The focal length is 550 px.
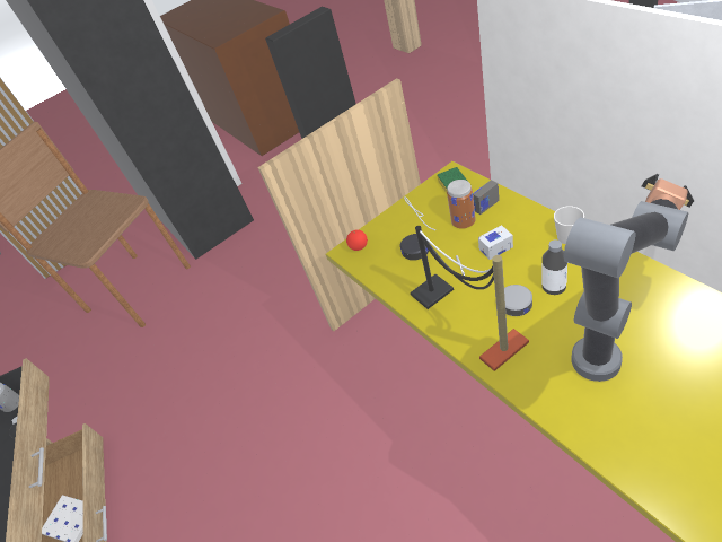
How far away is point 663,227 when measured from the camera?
107.2 cm

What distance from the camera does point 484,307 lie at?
1.48 m

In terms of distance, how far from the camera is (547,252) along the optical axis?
1.38 meters

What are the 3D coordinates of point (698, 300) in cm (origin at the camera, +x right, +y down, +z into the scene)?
(82.2, 7.3, 134.5)

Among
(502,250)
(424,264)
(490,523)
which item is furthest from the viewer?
(490,523)

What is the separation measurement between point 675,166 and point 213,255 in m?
2.13

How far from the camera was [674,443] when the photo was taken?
1.14 metres

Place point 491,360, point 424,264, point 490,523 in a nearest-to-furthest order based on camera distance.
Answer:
point 491,360
point 424,264
point 490,523

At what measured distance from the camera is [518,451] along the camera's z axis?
1828 millimetres

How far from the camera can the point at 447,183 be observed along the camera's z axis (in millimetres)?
1805

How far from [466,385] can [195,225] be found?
1.56 metres

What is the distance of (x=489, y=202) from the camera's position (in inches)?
67.43

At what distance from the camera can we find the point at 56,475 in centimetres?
216.2

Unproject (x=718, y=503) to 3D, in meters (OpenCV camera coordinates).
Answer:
(0.678, 0.440, 1.050)

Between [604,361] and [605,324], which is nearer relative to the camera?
[605,324]

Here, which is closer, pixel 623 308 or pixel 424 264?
pixel 623 308

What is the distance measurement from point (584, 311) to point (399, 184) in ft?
3.74

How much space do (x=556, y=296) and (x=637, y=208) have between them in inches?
14.97

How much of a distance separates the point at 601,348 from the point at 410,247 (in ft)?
2.06

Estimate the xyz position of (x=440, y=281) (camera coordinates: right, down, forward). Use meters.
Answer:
(0.224, 0.030, 1.555)

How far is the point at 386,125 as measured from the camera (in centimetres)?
196.6

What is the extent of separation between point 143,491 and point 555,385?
156.8 centimetres
